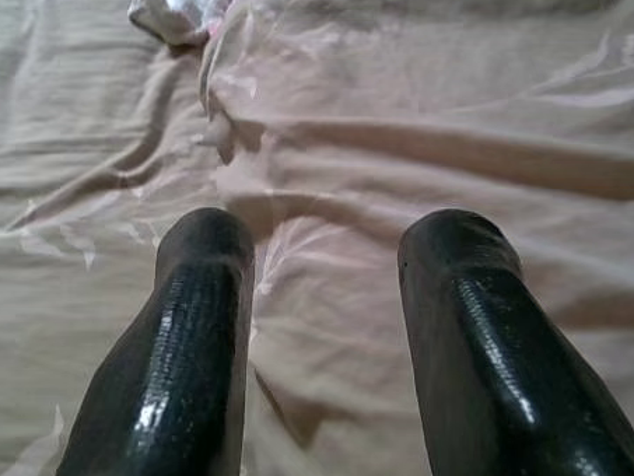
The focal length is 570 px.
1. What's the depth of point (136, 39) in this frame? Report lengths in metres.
0.573
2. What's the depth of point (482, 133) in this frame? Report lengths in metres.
0.365
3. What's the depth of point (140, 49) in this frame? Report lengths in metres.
0.566
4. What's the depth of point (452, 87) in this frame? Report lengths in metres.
0.400
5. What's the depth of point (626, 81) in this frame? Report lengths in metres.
0.389
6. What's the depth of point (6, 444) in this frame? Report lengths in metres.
0.352
